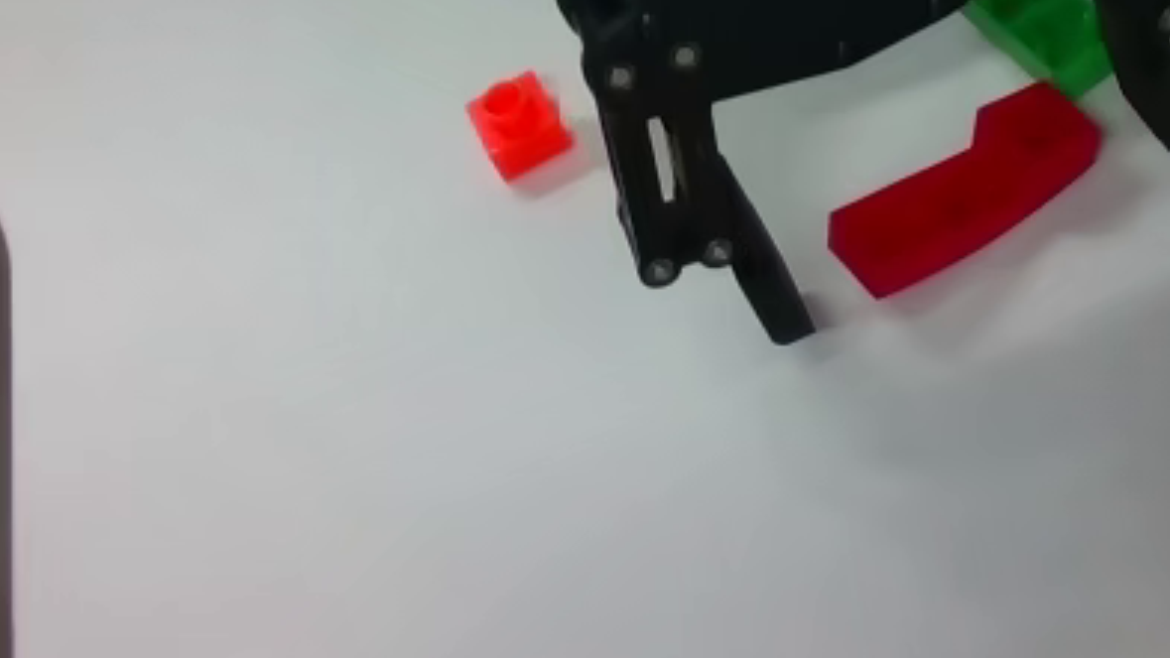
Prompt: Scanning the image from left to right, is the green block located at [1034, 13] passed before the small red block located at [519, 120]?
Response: no

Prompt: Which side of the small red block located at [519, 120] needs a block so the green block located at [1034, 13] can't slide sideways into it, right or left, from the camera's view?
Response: right

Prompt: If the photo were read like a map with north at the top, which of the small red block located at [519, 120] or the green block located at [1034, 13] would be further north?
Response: the green block

